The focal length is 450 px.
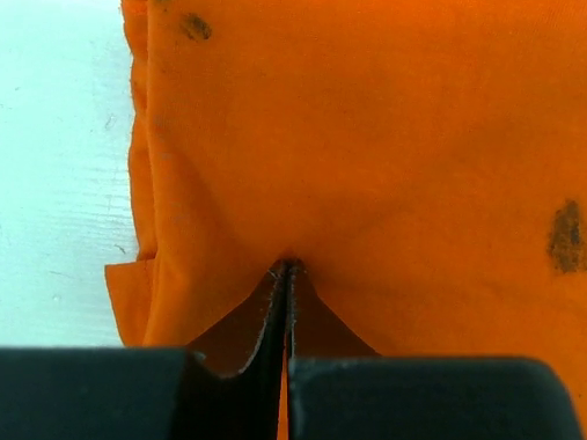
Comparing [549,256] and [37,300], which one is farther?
[37,300]

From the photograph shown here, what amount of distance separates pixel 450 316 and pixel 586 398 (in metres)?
0.051

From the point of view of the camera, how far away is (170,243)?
0.430ft

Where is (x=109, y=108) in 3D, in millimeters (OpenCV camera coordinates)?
(-56, -34, 138)

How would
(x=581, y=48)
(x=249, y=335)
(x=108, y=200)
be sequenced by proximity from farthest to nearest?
(x=108, y=200), (x=581, y=48), (x=249, y=335)

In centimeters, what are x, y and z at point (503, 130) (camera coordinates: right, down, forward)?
(6.0, -2.6, 12.7)

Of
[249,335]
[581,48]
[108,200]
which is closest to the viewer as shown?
[249,335]

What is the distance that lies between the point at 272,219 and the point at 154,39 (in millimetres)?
59

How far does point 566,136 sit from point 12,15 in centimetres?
16.3

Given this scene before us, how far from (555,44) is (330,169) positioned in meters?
0.071

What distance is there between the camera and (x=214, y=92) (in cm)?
12.7

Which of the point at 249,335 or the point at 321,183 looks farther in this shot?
the point at 321,183

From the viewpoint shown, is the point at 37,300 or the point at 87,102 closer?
the point at 87,102

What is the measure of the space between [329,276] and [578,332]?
78mm

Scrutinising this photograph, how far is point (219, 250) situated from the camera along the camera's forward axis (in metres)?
0.135

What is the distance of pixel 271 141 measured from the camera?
0.129 meters

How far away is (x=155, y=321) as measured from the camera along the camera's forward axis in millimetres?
141

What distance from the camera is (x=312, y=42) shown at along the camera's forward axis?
0.123 metres

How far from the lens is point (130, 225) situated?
150 millimetres

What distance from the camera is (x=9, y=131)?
0.142m

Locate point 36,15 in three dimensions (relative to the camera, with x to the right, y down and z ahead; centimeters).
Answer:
(-7.4, -5.8, 13.0)

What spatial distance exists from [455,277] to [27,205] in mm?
139

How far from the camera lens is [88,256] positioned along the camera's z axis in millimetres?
154
